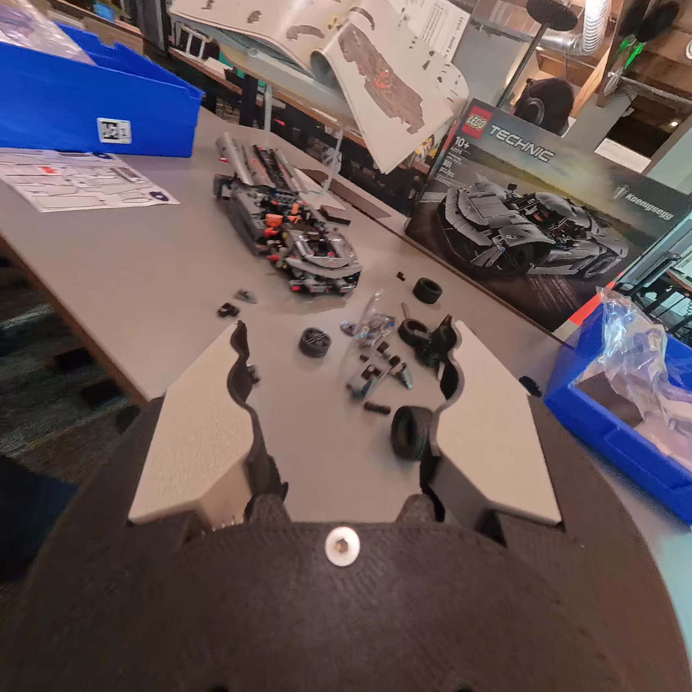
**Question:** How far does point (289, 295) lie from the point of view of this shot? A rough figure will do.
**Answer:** 35 cm or so.

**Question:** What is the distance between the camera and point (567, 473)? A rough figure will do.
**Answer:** Estimated at 7 cm.

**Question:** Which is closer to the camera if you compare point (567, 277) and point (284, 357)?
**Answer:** It looks like point (284, 357) is nearer.

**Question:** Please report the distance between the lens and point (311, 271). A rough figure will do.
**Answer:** Roughly 34 cm from the viewpoint.

